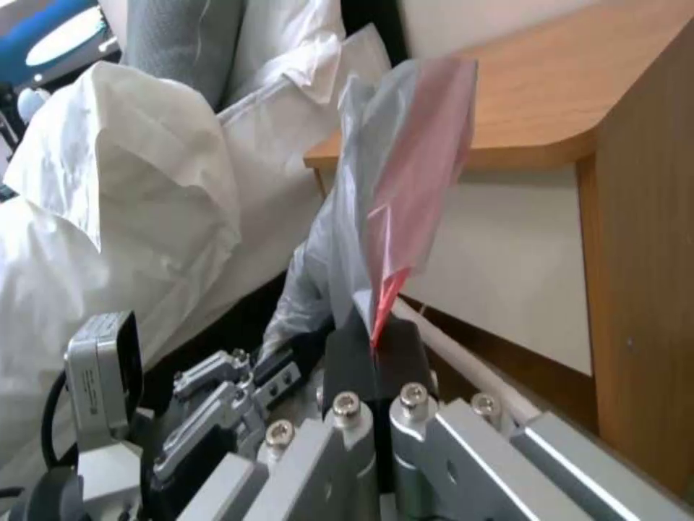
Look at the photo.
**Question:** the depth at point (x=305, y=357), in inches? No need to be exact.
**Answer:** 8

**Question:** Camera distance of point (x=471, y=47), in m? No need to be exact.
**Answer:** 0.59

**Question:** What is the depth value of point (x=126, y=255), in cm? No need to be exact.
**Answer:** 43

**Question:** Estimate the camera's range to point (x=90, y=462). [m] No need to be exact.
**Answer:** 0.18

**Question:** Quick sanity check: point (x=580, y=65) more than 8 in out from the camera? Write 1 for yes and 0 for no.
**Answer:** 1

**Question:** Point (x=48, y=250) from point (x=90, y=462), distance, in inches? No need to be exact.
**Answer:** 13

